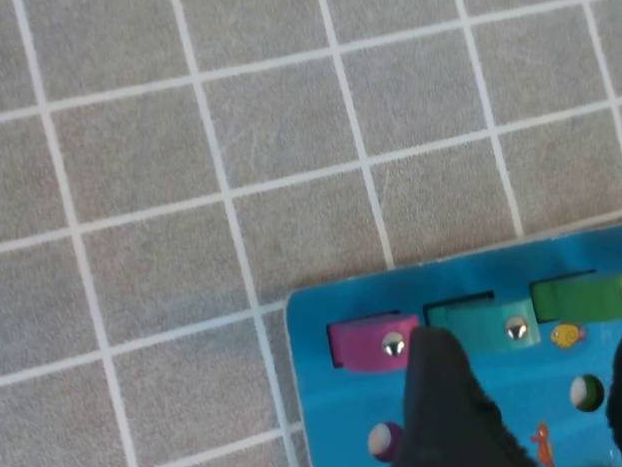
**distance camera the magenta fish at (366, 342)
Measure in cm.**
It's about 17.2 centimetres away.

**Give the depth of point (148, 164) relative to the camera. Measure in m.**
Around 0.201 metres.

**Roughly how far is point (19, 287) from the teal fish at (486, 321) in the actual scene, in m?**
Close to 0.142 metres.

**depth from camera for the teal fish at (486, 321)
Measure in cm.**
I'd estimate 17.8 centimetres.

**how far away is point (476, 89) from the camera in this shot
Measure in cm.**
Its depth is about 21.9 centimetres.

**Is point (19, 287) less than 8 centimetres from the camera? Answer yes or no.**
no

